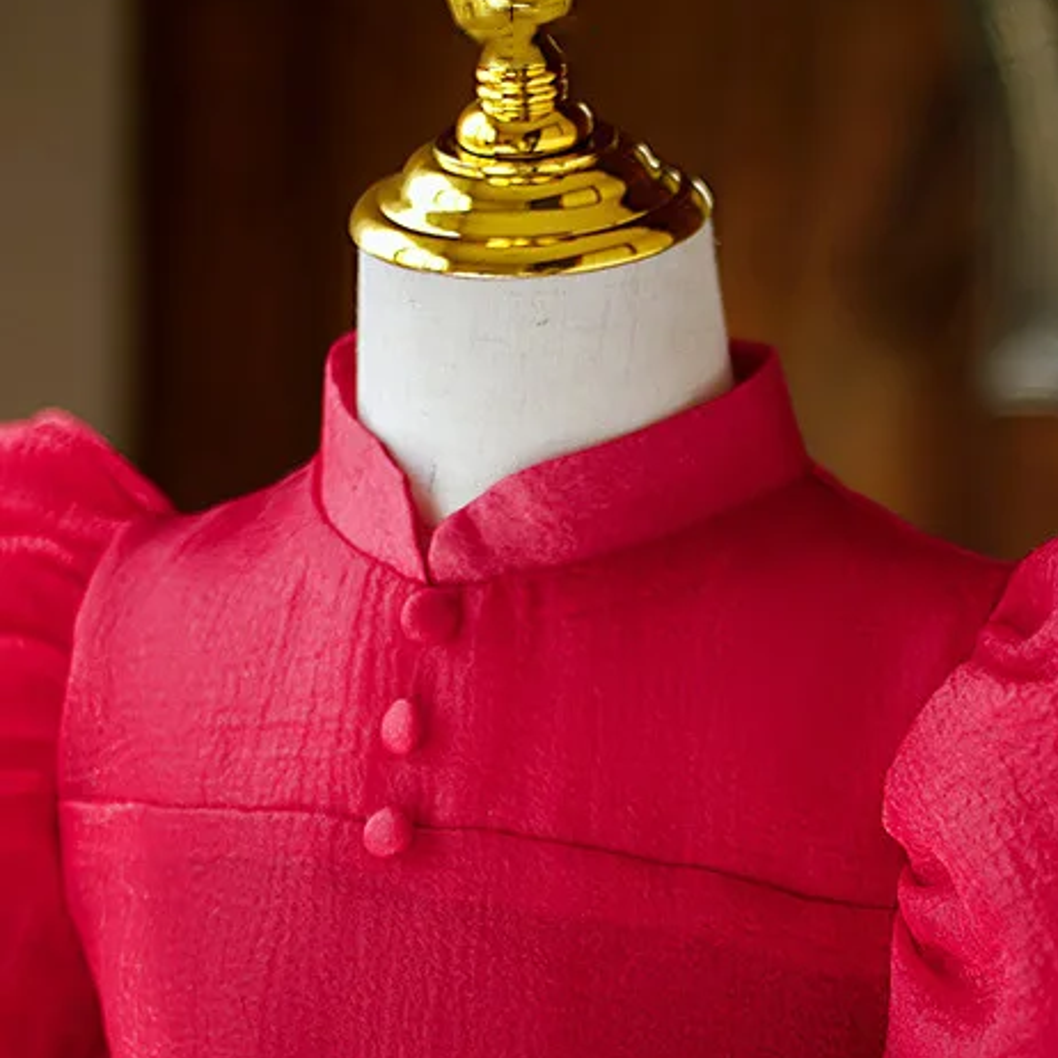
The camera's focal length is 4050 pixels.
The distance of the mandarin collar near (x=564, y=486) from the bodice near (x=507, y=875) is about 104 millimetres.
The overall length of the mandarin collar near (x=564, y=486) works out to 126 millimetres.
